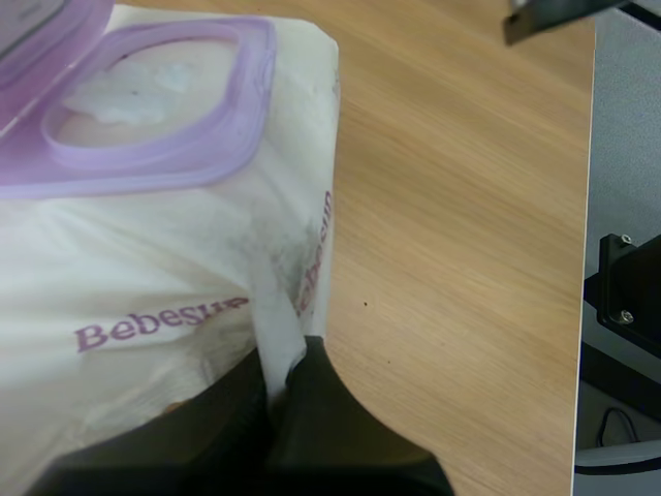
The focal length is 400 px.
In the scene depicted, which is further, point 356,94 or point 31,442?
point 356,94

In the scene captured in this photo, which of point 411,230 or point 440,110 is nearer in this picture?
point 411,230

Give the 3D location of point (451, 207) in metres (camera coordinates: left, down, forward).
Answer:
(-0.074, -0.026, 0.260)

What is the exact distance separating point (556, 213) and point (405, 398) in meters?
0.191

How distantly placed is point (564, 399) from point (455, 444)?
7.4 cm

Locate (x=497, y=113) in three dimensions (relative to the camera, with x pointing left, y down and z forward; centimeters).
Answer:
(-13.5, -11.3, 33.7)

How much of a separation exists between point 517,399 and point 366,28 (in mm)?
312

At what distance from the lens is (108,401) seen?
0.471 feet

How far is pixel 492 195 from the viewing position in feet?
0.915

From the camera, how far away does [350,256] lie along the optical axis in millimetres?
217

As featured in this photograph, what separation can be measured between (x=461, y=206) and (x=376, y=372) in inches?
5.15

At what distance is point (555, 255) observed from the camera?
26.7 centimetres

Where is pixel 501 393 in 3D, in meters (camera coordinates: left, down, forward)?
(-0.082, 0.074, 0.202)

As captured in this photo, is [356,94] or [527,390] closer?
[527,390]

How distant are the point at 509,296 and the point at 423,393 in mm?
87

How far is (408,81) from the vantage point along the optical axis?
324 mm

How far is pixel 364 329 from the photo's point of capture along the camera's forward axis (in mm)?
197

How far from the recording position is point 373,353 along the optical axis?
0.629 feet

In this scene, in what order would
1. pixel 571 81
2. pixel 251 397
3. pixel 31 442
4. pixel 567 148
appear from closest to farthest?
pixel 251 397 < pixel 31 442 < pixel 567 148 < pixel 571 81

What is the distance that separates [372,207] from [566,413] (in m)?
0.152

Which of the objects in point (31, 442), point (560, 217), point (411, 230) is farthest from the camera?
point (560, 217)

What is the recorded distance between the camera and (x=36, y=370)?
14.1cm

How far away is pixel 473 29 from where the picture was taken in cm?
41.0
